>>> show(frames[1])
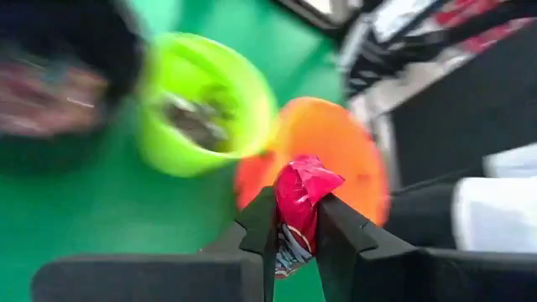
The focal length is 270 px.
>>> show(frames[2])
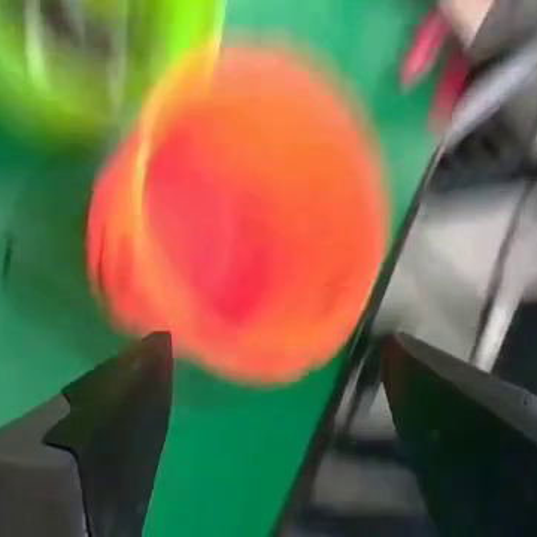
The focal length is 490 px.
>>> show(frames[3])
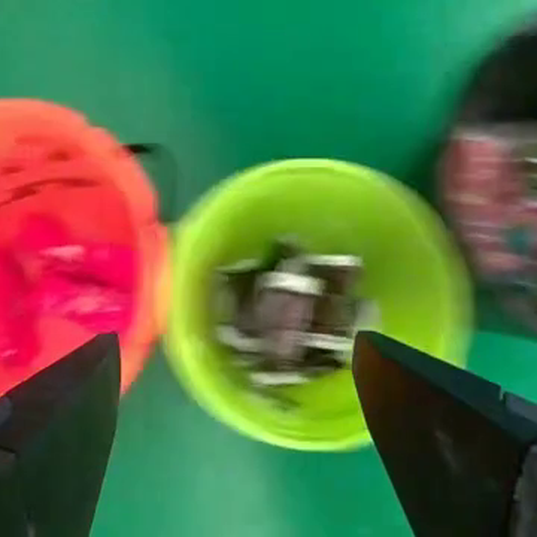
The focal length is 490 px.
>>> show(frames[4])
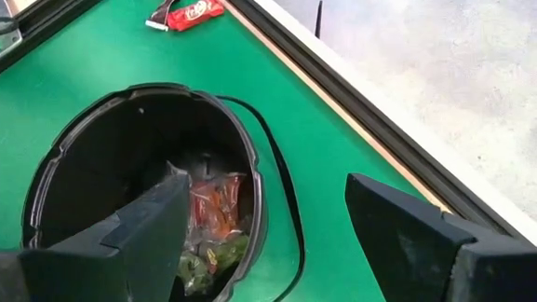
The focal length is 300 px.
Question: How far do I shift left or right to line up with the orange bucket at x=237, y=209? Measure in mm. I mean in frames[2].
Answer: Looks like 13 mm to the left.

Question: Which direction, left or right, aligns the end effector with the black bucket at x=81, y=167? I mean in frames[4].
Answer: It's left for the black bucket at x=81, y=167.

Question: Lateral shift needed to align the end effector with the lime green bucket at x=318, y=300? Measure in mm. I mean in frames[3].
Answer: Maybe 68 mm to the right.

